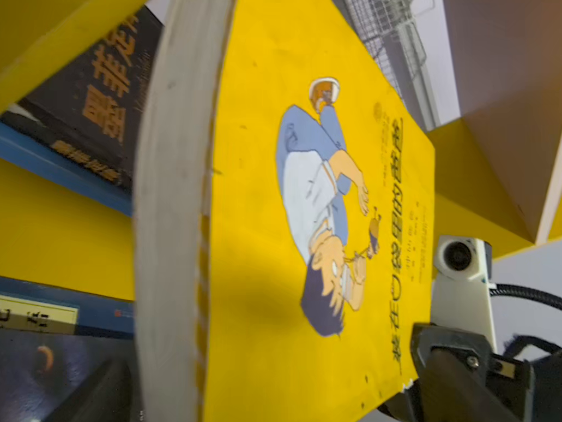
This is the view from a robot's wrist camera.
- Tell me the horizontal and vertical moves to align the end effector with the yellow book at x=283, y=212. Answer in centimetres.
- 0.5 cm right, 2.0 cm up
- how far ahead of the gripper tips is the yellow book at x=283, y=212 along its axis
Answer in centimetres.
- 4.1 cm
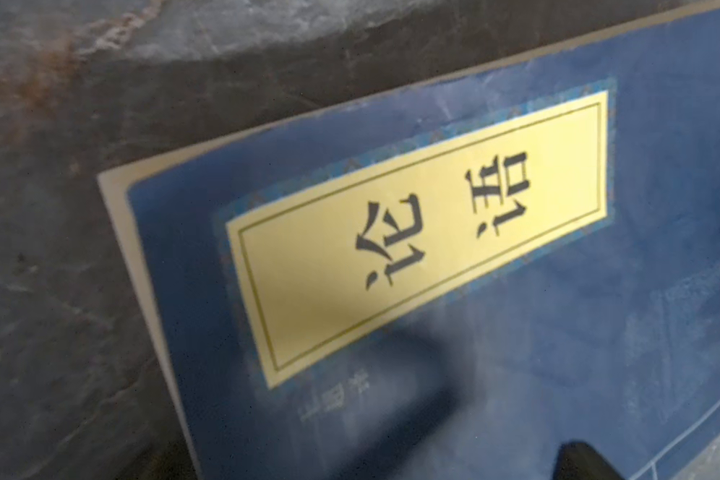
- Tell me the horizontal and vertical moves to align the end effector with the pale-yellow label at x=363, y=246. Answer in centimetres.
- 0.2 cm right, 4.0 cm up
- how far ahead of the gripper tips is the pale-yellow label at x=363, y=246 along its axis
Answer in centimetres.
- 1.4 cm
